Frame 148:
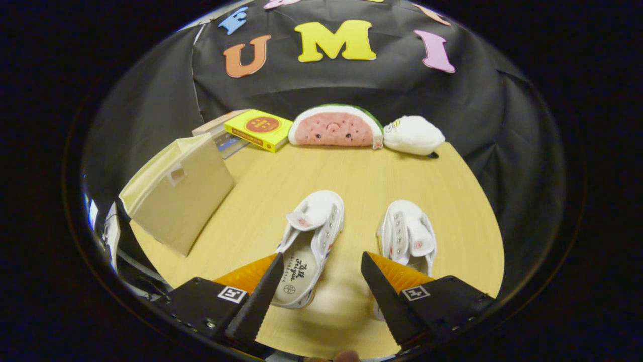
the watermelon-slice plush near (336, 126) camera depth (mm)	441
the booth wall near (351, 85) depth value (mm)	578
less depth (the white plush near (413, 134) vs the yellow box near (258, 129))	white plush
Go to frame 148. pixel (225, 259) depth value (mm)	210
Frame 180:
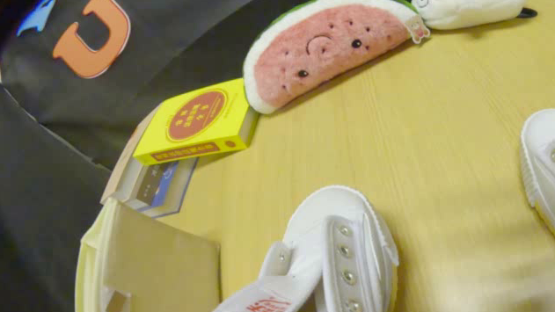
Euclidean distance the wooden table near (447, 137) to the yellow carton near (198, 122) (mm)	423
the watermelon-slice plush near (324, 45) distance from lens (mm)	373
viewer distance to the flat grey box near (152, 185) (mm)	567
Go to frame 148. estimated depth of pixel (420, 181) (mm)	346
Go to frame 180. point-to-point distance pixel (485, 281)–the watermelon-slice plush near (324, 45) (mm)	377
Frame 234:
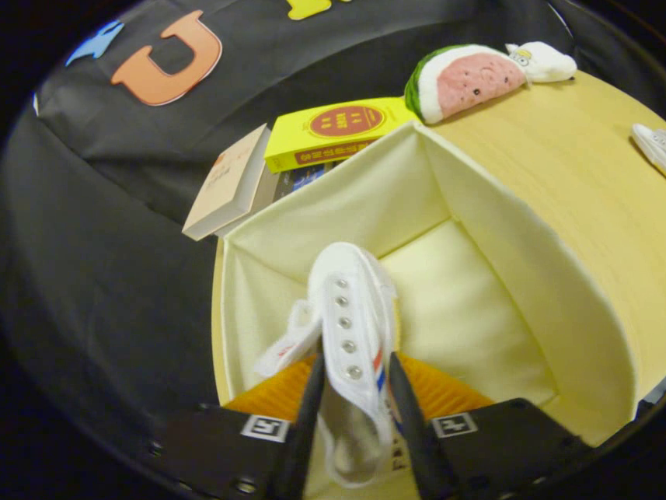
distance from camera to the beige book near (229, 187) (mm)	398
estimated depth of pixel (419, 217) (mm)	241
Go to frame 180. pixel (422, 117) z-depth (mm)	277
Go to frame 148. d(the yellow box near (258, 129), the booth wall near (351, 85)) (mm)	451
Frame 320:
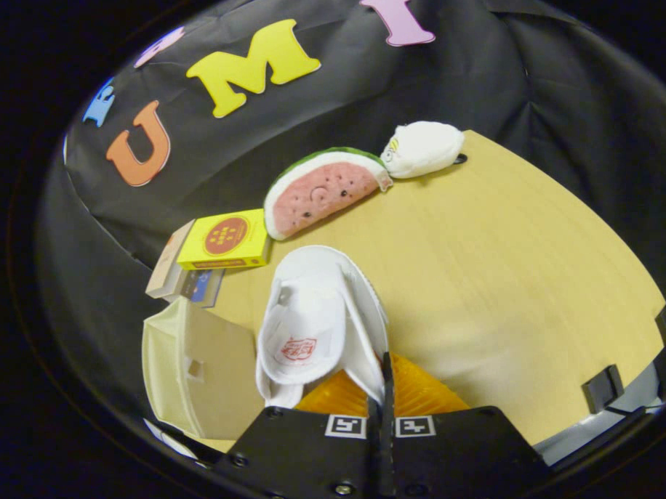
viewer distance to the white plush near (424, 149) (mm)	419
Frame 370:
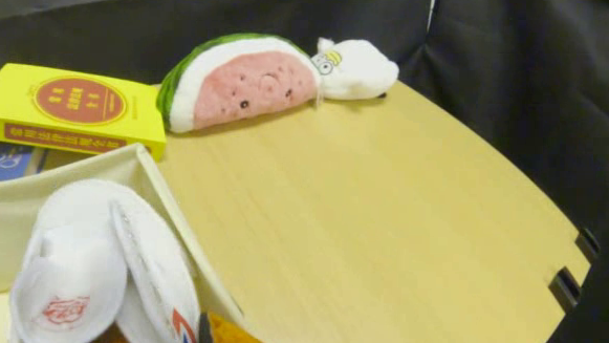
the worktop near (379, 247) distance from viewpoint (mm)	400
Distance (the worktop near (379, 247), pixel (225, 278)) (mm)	191
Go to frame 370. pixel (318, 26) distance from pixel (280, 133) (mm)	501
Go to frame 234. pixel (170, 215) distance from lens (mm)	760
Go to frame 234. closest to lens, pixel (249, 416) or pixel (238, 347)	pixel (249, 416)
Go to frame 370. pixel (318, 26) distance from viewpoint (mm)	869
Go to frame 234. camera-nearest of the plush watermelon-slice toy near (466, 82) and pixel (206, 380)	plush watermelon-slice toy near (466, 82)
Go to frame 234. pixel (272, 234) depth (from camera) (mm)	217
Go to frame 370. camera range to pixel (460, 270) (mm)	393
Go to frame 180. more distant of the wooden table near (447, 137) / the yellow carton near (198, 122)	yellow carton
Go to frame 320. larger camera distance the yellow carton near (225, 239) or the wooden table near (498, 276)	yellow carton
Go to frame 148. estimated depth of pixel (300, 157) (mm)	471
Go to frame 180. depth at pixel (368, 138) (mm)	307
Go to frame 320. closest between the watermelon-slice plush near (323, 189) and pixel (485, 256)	pixel (485, 256)
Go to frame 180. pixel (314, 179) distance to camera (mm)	320
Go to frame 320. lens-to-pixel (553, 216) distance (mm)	279
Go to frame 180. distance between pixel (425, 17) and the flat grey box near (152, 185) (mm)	610
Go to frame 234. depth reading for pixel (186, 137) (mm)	561
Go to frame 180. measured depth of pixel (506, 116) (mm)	208
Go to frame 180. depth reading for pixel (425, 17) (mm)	349
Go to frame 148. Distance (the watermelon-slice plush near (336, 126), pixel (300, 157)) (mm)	147
